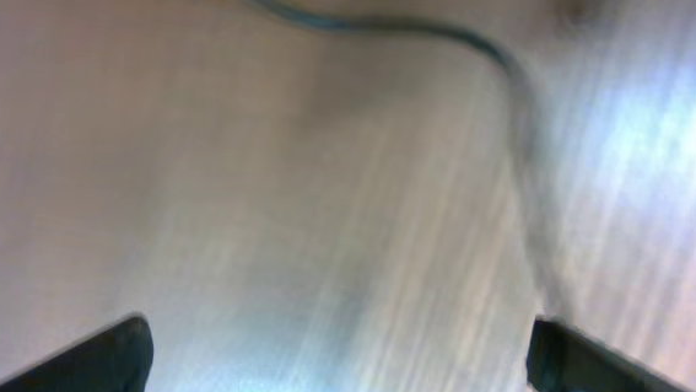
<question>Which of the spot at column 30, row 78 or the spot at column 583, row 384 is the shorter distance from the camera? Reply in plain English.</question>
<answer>That would be the spot at column 583, row 384.</answer>
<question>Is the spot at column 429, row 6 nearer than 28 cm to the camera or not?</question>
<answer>Yes</answer>
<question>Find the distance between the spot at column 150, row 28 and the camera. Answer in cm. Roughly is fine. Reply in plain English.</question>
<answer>I'd say 16 cm.</answer>
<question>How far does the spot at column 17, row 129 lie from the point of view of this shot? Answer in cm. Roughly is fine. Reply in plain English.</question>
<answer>About 17 cm from the camera.</answer>
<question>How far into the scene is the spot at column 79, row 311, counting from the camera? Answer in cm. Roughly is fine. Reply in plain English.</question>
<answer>It's roughly 18 cm from the lens.</answer>
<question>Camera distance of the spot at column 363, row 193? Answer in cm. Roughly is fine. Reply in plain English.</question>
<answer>Approximately 16 cm.</answer>
